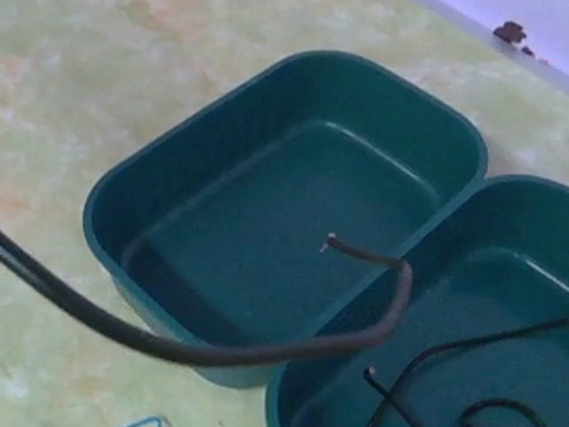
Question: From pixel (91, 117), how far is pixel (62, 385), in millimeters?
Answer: 231mm.

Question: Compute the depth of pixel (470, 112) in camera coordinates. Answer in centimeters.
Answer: 56.9cm.

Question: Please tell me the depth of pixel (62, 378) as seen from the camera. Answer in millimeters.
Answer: 402mm.

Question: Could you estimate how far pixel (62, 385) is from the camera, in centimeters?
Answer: 39.9cm.

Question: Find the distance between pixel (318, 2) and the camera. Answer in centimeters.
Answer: 65.3cm.

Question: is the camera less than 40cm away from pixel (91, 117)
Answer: No.

